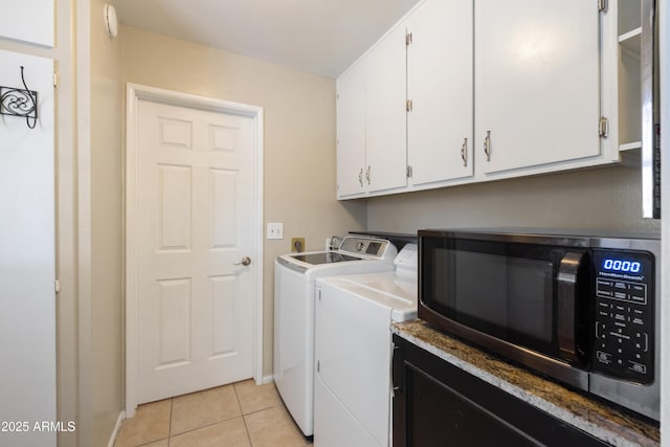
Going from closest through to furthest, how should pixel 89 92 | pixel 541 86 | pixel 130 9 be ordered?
pixel 541 86 → pixel 89 92 → pixel 130 9

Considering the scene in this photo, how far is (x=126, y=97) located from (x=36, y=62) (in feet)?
2.47

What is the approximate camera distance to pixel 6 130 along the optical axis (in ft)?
3.37

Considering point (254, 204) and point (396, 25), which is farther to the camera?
point (254, 204)

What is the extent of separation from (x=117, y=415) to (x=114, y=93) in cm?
189

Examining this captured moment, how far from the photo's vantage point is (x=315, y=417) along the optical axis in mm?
1489

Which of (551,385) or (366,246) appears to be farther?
(366,246)

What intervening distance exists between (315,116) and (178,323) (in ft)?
6.22

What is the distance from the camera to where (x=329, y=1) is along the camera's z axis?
1551 millimetres

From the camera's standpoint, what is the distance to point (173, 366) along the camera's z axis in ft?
6.42

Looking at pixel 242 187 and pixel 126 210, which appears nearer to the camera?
pixel 126 210

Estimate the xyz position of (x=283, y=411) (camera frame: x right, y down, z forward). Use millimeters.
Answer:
(-339, 1233, 1834)

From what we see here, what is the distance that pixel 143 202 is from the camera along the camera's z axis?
6.13ft

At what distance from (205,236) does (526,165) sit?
196 cm

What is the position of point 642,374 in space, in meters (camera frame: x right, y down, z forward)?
(0.53, 0.26, 0.48)

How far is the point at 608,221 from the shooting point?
1.07 m

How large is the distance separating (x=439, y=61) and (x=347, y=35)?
0.76 metres

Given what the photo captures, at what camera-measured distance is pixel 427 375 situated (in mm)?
848

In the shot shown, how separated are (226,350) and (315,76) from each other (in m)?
2.29

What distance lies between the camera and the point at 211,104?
1994 mm

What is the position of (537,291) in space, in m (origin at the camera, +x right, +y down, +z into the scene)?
(0.47, 0.16, 0.65)

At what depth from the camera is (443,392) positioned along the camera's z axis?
0.80 m

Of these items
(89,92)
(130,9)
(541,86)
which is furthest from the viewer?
(130,9)
